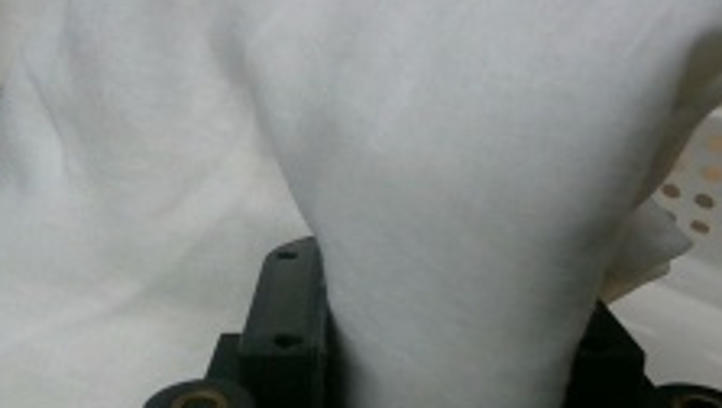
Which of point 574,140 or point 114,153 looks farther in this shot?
point 114,153

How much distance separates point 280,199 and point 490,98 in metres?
0.04

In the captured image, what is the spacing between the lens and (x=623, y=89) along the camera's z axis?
65 mm

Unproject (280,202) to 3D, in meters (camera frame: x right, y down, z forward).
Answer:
(-0.012, 0.000, 0.107)

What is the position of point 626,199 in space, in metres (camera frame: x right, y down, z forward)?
(0.025, 0.000, 0.068)

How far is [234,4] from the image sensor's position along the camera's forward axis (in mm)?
108

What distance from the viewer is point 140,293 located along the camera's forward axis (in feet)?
0.36

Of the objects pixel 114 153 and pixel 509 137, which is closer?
pixel 509 137

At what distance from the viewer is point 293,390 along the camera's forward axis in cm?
7.4

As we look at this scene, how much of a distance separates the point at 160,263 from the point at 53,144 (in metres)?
0.04

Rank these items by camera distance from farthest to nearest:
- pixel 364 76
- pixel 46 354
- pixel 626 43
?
pixel 46 354 > pixel 364 76 > pixel 626 43

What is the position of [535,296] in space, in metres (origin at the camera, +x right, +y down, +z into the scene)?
(0.018, 0.009, 0.072)

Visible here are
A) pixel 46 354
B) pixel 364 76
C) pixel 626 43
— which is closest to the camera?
pixel 626 43

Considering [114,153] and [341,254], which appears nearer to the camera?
[341,254]

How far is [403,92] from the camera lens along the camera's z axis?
0.08 m

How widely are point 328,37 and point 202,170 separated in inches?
1.23

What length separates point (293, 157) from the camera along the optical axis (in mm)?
96

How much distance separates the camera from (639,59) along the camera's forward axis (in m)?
0.06

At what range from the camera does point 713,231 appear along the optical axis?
12.62 inches

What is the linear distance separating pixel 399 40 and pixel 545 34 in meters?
0.02

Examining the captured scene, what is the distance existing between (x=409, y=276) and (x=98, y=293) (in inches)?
2.30

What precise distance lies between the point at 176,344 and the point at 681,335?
26.9 centimetres

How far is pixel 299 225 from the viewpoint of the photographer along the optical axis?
107mm
